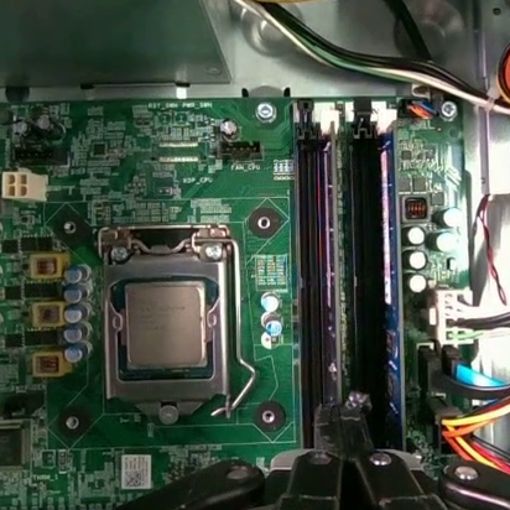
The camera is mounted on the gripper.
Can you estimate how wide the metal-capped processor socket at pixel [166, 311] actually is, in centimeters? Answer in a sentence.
For the metal-capped processor socket at pixel [166, 311], the width is 2.9 cm.
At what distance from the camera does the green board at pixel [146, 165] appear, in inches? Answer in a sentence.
Seen from the camera, the green board at pixel [146, 165] lies at a depth of 7.5 in.
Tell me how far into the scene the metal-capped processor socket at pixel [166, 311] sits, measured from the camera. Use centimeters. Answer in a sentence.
The distance between the lens and the metal-capped processor socket at pixel [166, 311] is 18.4 cm.
